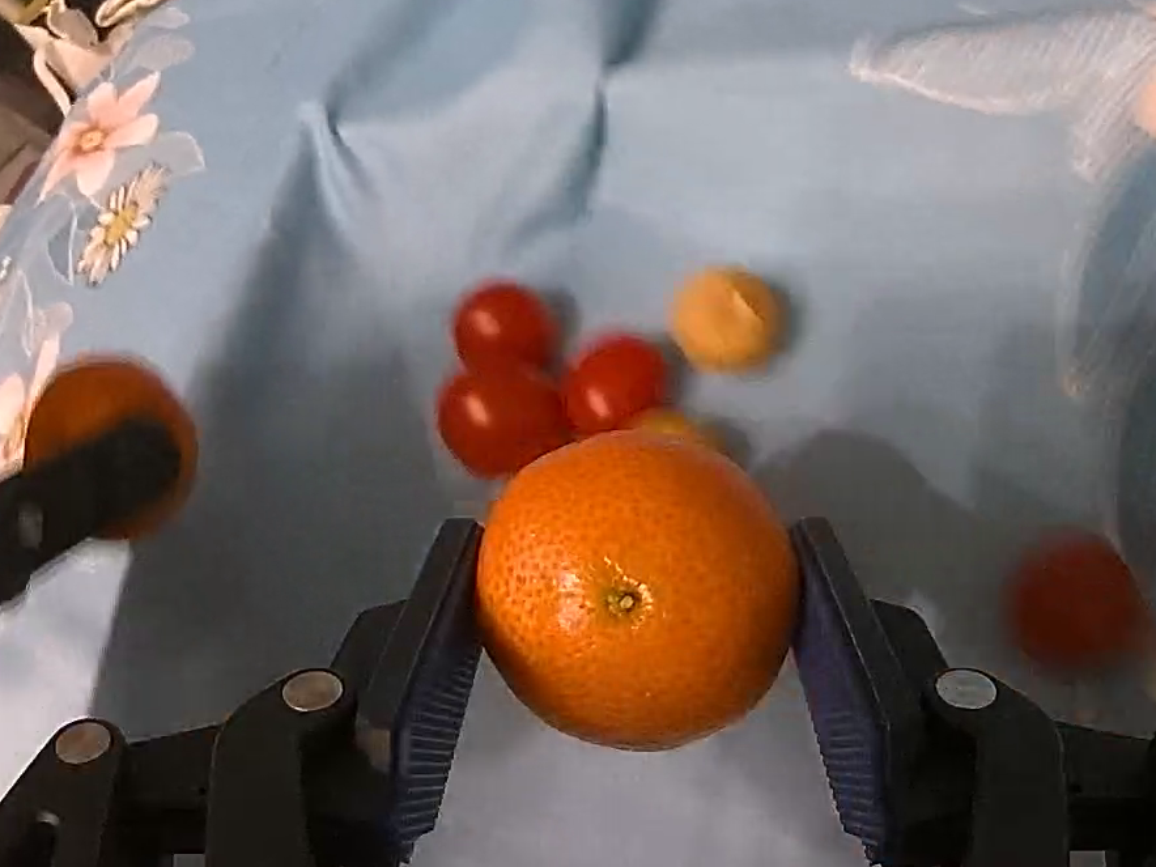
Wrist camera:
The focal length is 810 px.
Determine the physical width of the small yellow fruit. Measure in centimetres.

about 2.9 cm

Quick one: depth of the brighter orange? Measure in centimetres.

about 9.2 cm

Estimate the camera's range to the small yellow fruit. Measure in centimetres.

about 19.1 cm

